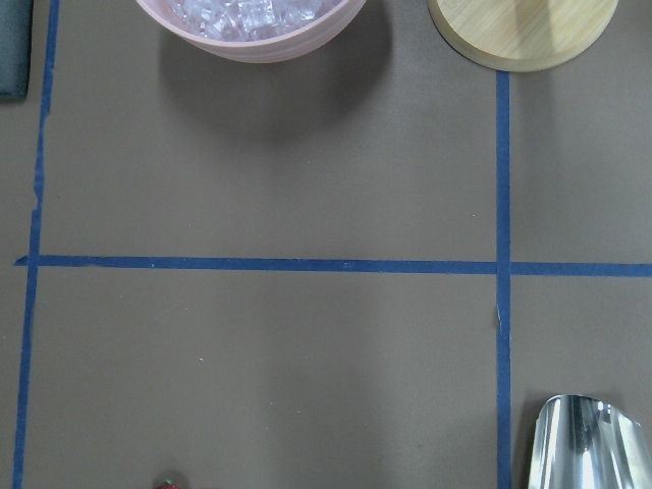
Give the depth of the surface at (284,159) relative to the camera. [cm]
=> 39.8 cm
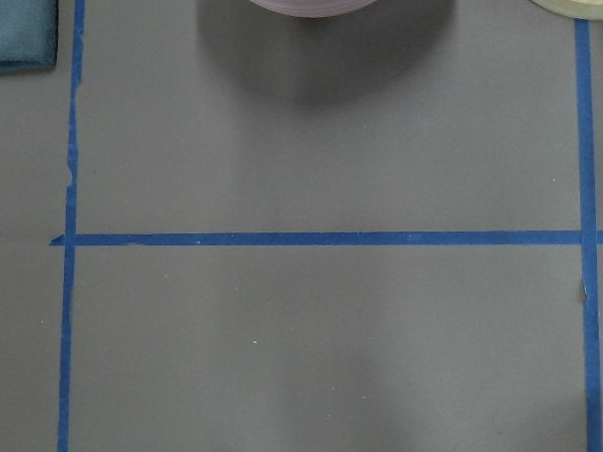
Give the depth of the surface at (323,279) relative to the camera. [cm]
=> 35.2 cm
